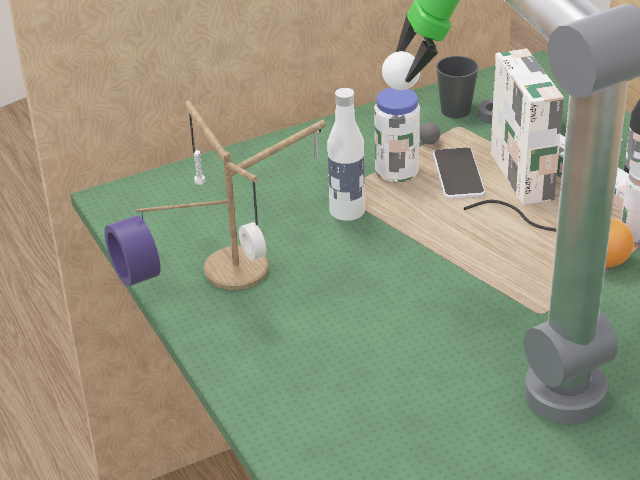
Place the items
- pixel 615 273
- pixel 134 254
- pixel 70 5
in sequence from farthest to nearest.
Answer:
pixel 70 5 → pixel 615 273 → pixel 134 254

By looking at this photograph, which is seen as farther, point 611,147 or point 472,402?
point 472,402

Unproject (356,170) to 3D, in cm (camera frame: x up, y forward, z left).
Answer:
(11.4, 222.3, -6.0)

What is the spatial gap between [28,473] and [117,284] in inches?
24.84

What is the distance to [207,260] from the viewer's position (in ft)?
7.16

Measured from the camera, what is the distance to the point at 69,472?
307.3 centimetres

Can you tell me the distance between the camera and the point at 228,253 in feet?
7.20

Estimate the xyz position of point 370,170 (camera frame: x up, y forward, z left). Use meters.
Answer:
(0.123, 2.398, -0.089)

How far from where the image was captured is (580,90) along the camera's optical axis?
5.160 feet

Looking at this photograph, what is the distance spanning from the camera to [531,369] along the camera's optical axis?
1924 mm

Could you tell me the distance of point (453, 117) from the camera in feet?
8.29

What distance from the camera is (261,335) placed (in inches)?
80.85

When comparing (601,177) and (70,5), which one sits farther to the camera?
(70,5)

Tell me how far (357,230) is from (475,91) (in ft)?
1.63

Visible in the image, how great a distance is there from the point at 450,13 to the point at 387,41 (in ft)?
2.46

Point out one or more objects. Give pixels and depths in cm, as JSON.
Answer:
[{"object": "phone", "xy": [458, 173], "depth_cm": 236.5}]

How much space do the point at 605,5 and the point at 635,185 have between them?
241.3 cm

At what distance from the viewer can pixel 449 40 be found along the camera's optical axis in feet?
9.09
